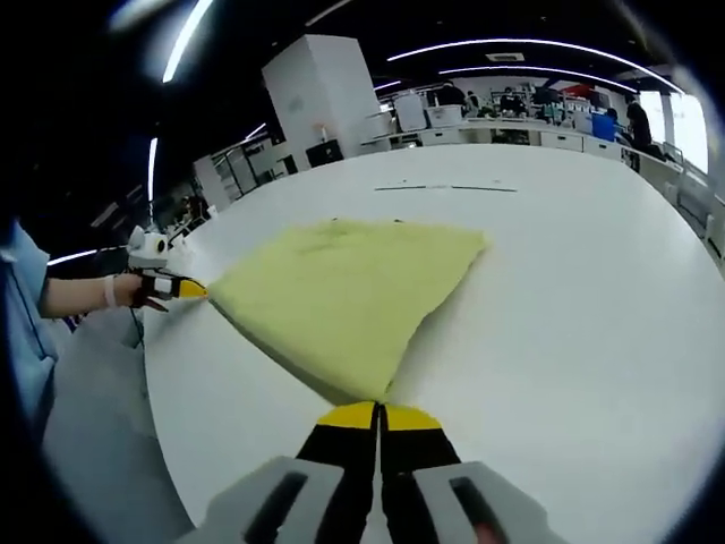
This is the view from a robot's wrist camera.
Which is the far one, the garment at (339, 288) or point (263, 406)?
the garment at (339, 288)
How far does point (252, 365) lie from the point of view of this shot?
about 183 millimetres
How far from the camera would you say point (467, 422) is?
about 108 millimetres
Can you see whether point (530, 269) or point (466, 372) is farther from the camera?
point (530, 269)
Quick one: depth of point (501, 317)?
about 155 millimetres
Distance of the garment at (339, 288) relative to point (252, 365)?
about 105 millimetres
